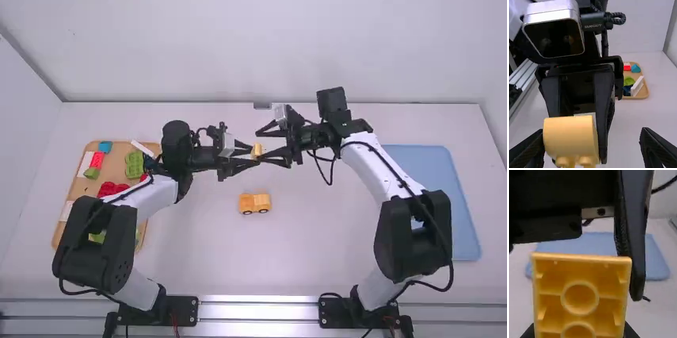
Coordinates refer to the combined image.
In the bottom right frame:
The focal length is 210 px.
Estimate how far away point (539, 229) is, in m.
0.149
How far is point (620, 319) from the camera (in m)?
0.075
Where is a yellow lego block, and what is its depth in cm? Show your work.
Location: (580, 319)
Edge pixels: (533, 312), (625, 317)
Apparent span = sqrt((625 - 533)**2 + (317 - 312)**2) = 92 px
Real span ~ 3.3 cm
Distance = focal length * real span / apparent span = 210 * 3.3 / 92 = 7.5 cm
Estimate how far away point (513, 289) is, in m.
0.520
